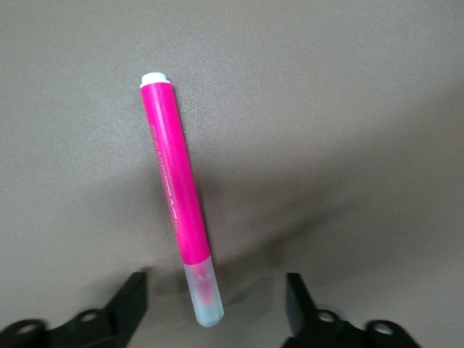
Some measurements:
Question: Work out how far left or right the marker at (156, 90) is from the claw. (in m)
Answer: 0.025 m left

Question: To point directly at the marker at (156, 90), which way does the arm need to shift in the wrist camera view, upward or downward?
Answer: up

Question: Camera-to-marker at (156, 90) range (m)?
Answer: ~0.129 m

